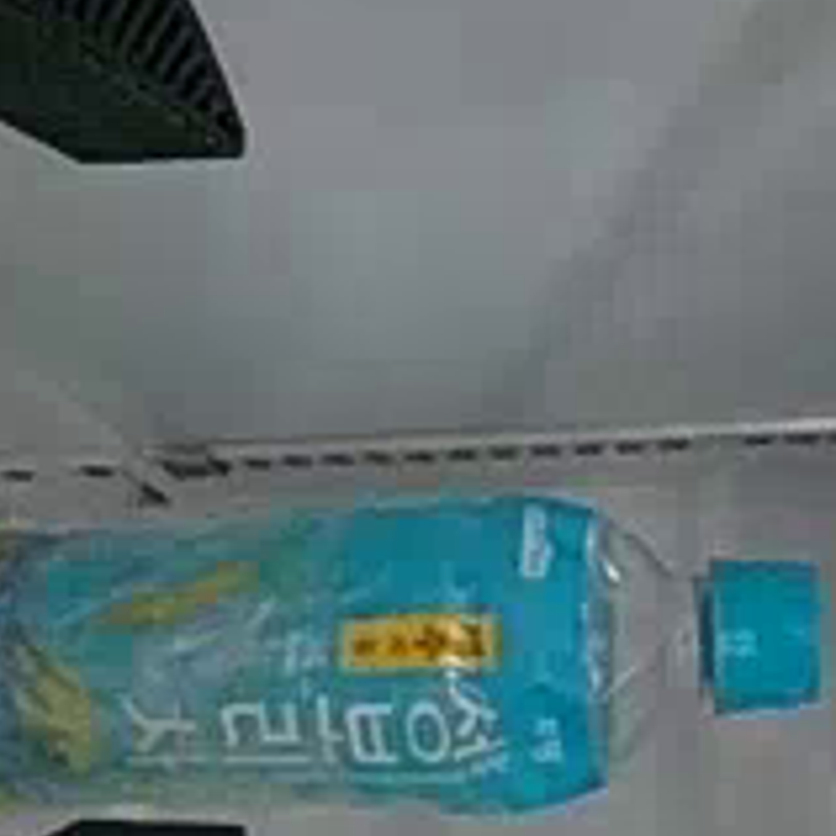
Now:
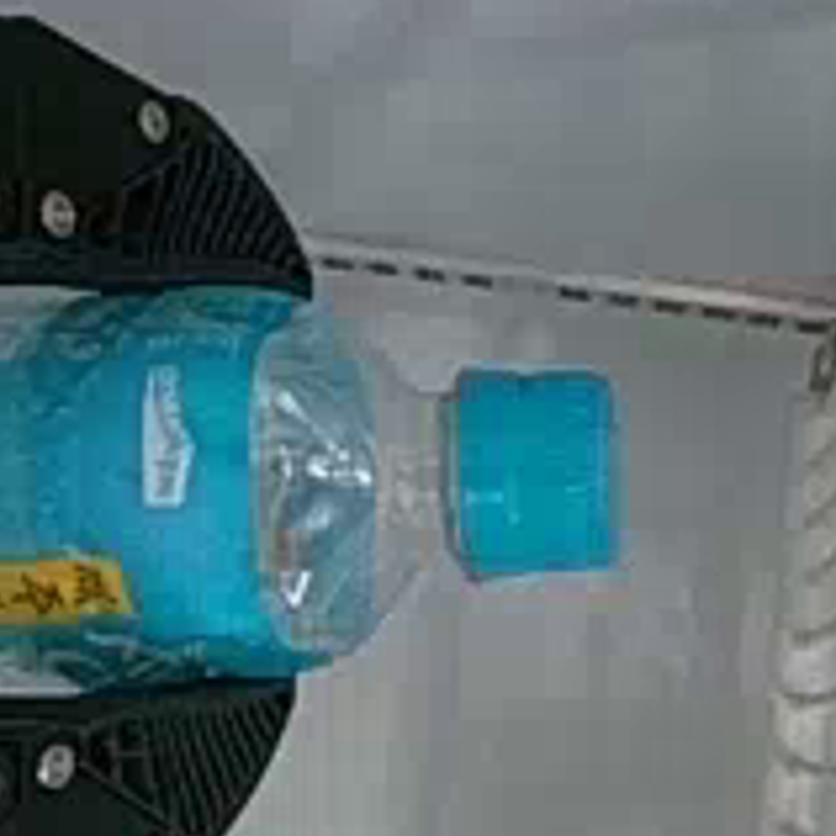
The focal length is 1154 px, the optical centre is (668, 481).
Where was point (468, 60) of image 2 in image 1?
[687, 255]
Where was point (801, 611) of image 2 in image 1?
out of view
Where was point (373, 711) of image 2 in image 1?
out of view
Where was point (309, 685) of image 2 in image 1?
out of view
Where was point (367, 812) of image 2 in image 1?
out of view
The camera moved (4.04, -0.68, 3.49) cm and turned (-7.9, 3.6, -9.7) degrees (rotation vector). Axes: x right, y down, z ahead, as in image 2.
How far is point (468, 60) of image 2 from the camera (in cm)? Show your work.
In image 1: (687, 255)
Lens distortion: small
Without the rotation = (687, 255) rotated by (7.9, -3.6, 9.7) degrees = (667, 85)
Parallax in x = 667 - 468 = 199 px
Pixels from centre = 667 - 668 = -1 px
Depth = (focal length * move right - pixels from centre * move ahead) / parallax = (1154 * 4.04 - (-1) * 3.49) / 199 = (4662.16 - (-3.49)) / 199 = 4665.65 / 199 = 23.4 cm
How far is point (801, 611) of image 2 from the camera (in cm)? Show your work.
In image 1: out of view, so can't triangulate
Depth by eye: about 32.7 cm
